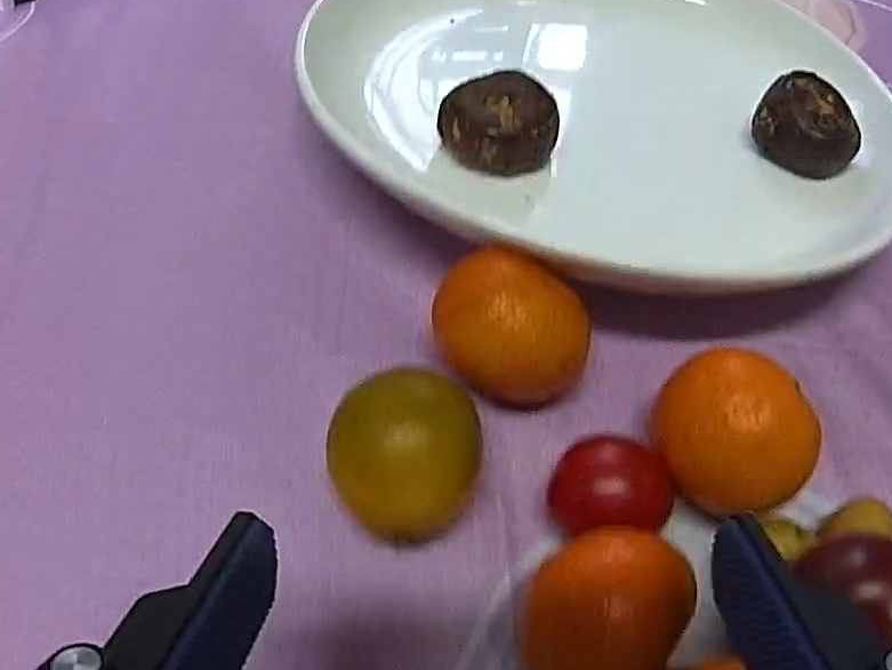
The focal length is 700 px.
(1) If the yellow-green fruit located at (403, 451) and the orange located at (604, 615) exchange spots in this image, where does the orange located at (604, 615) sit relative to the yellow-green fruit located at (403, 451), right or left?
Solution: left
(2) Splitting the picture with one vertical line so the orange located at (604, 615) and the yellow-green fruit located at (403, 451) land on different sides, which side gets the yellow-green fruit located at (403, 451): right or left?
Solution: left
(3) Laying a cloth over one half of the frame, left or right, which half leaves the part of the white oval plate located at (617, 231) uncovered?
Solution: left
